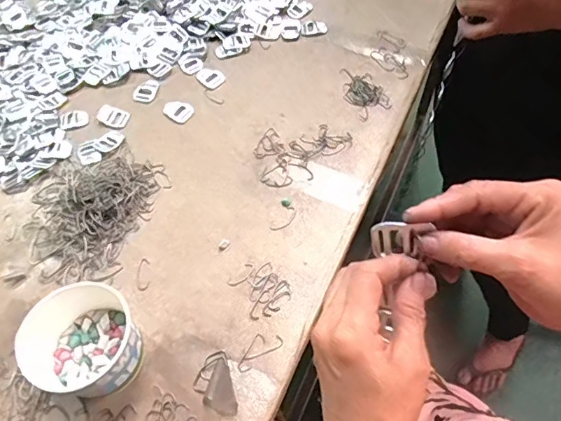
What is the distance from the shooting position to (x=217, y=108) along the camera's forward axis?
2.018ft

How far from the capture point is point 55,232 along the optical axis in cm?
52.4

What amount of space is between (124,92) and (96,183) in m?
0.17

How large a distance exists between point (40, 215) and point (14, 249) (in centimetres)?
4.7

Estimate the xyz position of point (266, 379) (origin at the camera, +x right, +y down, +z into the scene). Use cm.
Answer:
(-1.3, 15.9, 43.3)

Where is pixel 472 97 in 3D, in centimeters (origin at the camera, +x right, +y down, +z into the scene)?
(32.6, -19.1, 77.6)

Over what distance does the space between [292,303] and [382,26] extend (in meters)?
0.45

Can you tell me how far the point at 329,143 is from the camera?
0.58 m

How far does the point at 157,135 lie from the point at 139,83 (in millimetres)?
105

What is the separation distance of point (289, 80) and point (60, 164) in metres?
0.32

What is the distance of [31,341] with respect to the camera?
40.8 centimetres

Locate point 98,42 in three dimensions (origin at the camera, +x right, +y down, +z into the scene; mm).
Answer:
(-273, -253, 683)

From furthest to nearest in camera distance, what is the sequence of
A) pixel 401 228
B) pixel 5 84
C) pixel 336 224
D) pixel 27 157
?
pixel 5 84
pixel 27 157
pixel 336 224
pixel 401 228

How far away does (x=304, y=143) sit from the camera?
57.9cm

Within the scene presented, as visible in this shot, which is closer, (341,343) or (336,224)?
(341,343)

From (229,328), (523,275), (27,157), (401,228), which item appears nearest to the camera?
(523,275)

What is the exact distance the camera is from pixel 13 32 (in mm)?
708

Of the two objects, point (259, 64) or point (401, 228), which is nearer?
point (401, 228)

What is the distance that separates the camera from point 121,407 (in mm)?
427

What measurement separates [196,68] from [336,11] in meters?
0.24

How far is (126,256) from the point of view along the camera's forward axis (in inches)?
20.05

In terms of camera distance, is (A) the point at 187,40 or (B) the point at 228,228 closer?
(B) the point at 228,228

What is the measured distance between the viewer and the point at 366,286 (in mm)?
265
